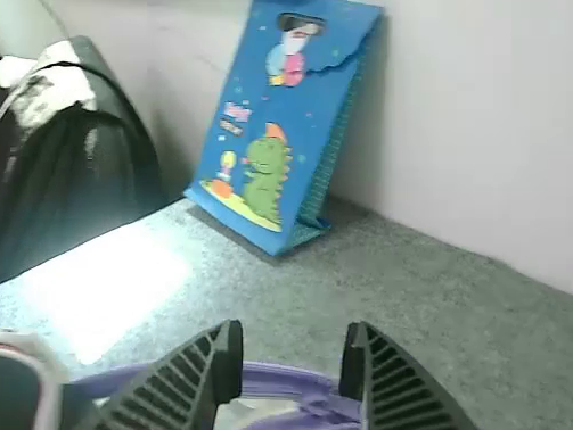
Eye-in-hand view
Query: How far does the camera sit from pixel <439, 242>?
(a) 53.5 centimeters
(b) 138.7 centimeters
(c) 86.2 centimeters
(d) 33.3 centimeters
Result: a
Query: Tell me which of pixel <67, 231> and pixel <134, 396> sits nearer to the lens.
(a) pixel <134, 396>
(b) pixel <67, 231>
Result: a
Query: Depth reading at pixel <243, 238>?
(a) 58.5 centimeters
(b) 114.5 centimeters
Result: a
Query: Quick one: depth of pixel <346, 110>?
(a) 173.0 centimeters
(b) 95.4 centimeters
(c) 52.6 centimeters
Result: c
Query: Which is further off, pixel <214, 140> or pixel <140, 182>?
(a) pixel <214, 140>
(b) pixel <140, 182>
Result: b
